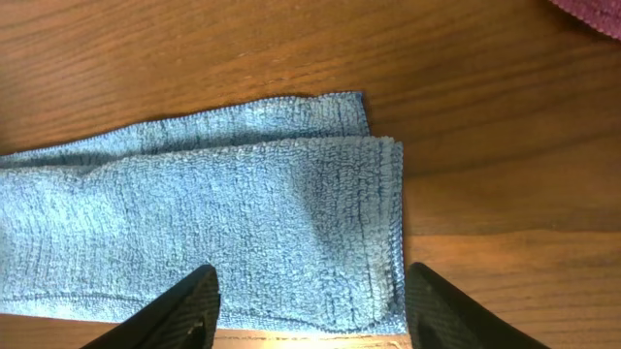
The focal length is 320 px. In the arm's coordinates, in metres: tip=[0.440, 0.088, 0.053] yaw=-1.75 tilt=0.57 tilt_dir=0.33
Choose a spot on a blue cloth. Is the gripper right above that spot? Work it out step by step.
Blue cloth: at (248, 188)
Where the gripper would land: (341, 256)
Offset right in the image ≈ -0.048 m
Offset up in the image ≈ 0.031 m
Image right, in the arm's axes = (cos(yaw), sin(yaw)) = (cos(-1.75), sin(-1.75)) = (-0.178, -0.984)
Image up, in the arm's axes = (-sin(yaw), cos(yaw)) = (0.984, -0.178)
Move = offset right * image right + offset up * image up = -0.048 * (-0.178, -0.984) + 0.031 * (0.984, -0.178) = (0.039, 0.042) m
Target = tip + move = (0.440, 0.088) + (0.039, 0.042) = (0.479, 0.130) m
Length of the move = sqrt(0.039^2 + 0.042^2) = 0.057 m
Lined up (within 0.02 m)? 0.057 >= 0.02, so no
